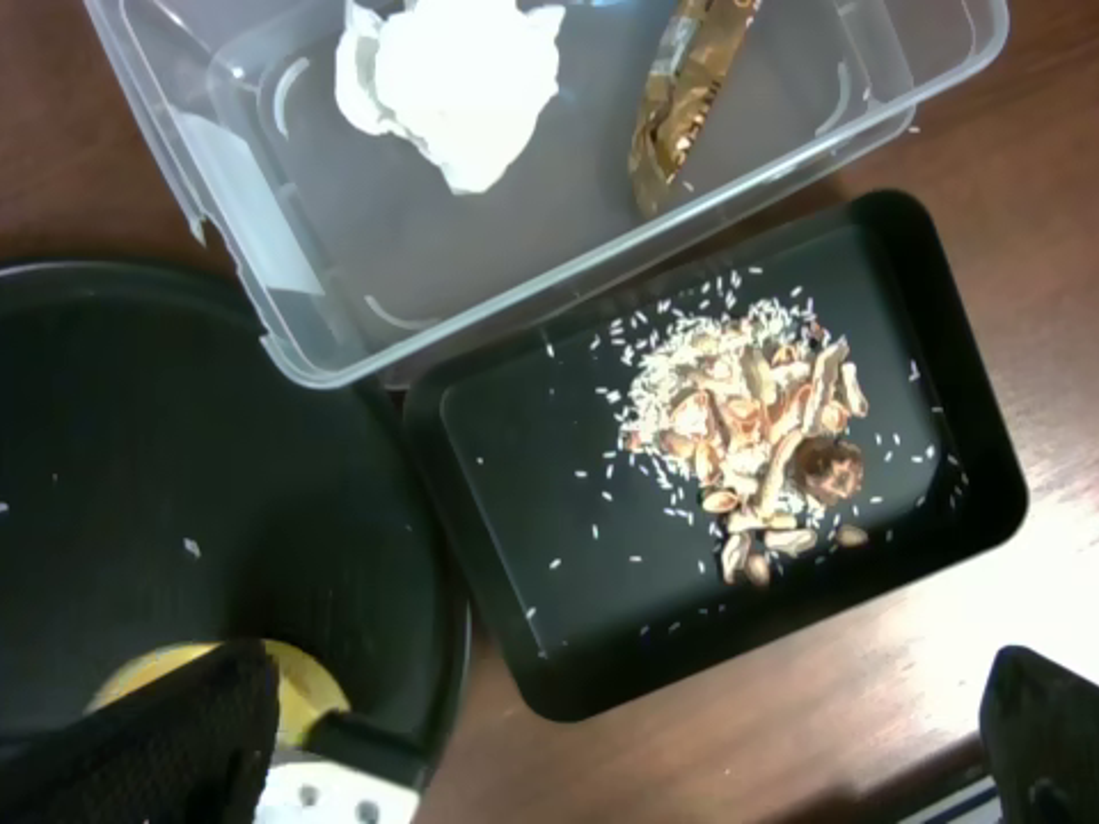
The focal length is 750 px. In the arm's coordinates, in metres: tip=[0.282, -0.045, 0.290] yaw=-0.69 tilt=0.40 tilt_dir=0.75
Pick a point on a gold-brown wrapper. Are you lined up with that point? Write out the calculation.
Gold-brown wrapper: pixel (685, 97)
Where the gripper would land: (597, 457)
Gap right in the image ~ 0.040 m
Gap up in the image ~ 0.176 m
Image right, in the arm's axes = (cos(yaw), sin(yaw)) = (cos(-0.69), sin(-0.69)) = (0.771, -0.637)
Image up, in the arm's axes = (-sin(yaw), cos(yaw)) = (0.637, 0.771)
Move = gap right * image right + gap up * image up = 0.040 * (0.771, -0.637) + 0.176 * (0.637, 0.771) = (0.143, 0.110) m
Goal = tip + move = (0.282, -0.045) + (0.143, 0.110) = (0.425, 0.065) m
Length of the move = sqrt(0.143**2 + 0.110**2) = 0.180 m
Lined up (within 0.02 m)? 0.180 >= 0.02, so no
